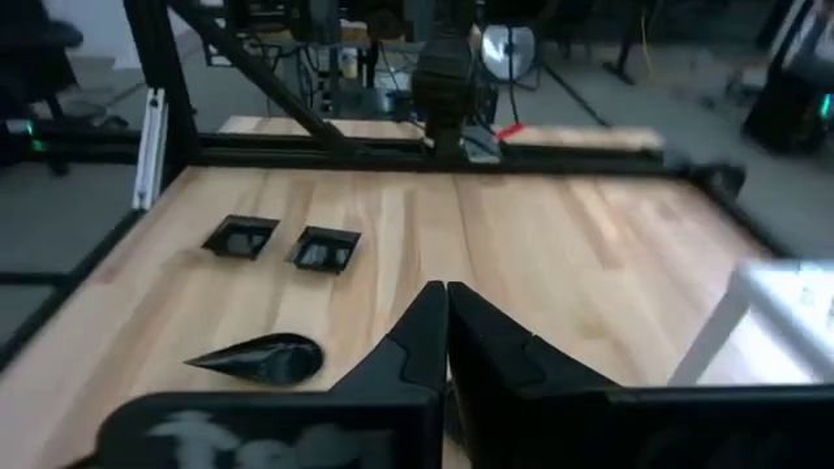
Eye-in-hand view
Prompt: Quick check: width of the small black square plate seen at (322, 249) (centimetres)?
Response: 6.1

Prompt: Camera-to-small black square plate seen at (322, 249) range (centimetres)?
Response: 44.0

